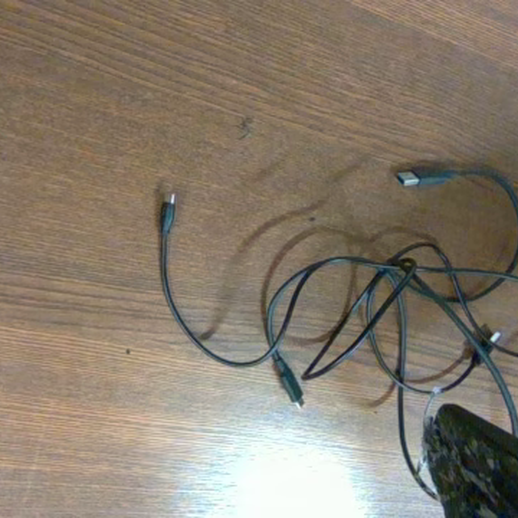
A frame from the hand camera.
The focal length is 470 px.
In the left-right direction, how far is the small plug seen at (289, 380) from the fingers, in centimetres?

Right: 5.7 centimetres

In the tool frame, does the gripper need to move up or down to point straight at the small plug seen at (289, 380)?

Down

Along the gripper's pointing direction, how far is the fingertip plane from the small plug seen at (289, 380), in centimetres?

~21.2 centimetres

